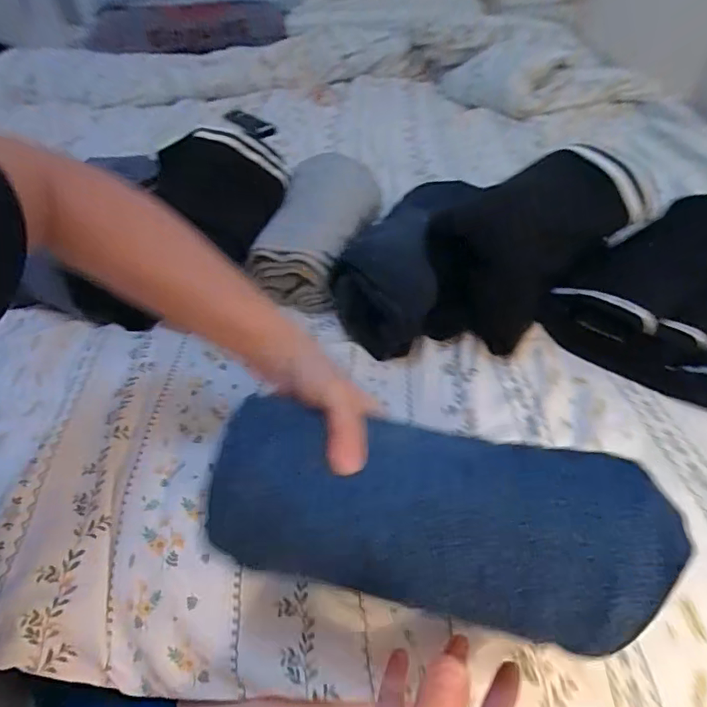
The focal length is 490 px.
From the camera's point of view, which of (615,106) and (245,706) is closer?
(245,706)

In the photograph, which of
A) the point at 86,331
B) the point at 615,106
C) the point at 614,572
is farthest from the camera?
the point at 615,106

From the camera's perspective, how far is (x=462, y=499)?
0.257 meters

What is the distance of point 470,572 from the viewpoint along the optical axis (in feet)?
0.799

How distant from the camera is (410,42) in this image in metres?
1.109

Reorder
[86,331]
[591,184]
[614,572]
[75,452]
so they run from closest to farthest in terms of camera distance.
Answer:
1. [614,572]
2. [75,452]
3. [591,184]
4. [86,331]

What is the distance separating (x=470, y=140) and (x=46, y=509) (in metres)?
0.845

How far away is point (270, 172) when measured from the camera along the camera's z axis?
0.644 meters

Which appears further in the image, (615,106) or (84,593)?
(615,106)

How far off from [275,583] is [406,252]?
32.6 centimetres

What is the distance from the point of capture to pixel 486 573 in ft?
0.794

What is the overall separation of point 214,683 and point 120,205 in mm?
337

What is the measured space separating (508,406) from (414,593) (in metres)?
0.241

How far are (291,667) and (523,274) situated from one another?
406 mm

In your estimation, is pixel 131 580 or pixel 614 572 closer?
pixel 614 572

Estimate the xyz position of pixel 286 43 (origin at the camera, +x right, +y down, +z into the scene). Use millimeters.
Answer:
(-172, -791, 1242)

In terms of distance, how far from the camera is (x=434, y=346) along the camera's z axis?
52.8 cm

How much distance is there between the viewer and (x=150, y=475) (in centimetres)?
40.8

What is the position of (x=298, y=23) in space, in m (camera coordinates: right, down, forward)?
(-0.181, -1.095, 1.611)

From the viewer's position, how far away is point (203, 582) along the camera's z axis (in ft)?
1.144

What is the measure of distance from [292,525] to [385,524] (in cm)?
5.1

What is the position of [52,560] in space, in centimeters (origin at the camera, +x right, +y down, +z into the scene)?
(-22.2, 15.3, 35.8)

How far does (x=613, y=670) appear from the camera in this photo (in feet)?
1.040
